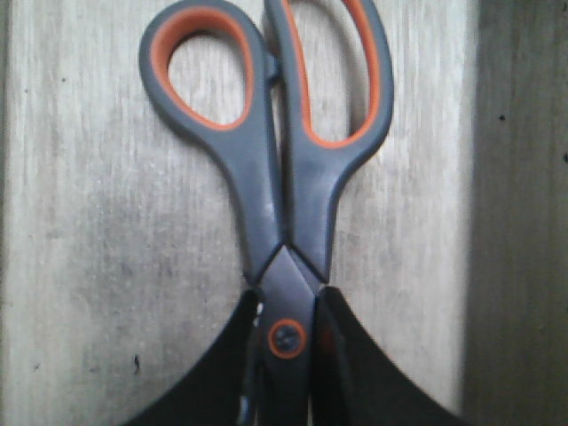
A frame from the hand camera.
Question: From the camera's point of view, which is nearer: point [197, 335] or the scissors @ [284, 222]?
Answer: The scissors @ [284, 222].

Question: Is point [548, 167] farther from the camera than point [88, 96], or is it the other way around?
Answer: Point [548, 167].

Question: I'm wondering how far the scissors @ [284, 222] is from point [50, 48]. In mm, please.
Answer: 93 mm.

Question: Which has the larger distance to the camera, point [529, 211] or point [101, 330]?
Answer: Point [529, 211].

Question: How far is it from point [529, 211] over to point [88, 96] in mm?
Answer: 163 mm.

Question: At what distance from the camera does point [50, 48] appear in mm?
Answer: 137 mm.

Question: What's the distance to point [186, 35] from the camera position in mm?
Answer: 142 mm.

Question: Distance between point [101, 330] and point [197, 335] please
In mm, please.
Answer: 30 mm.

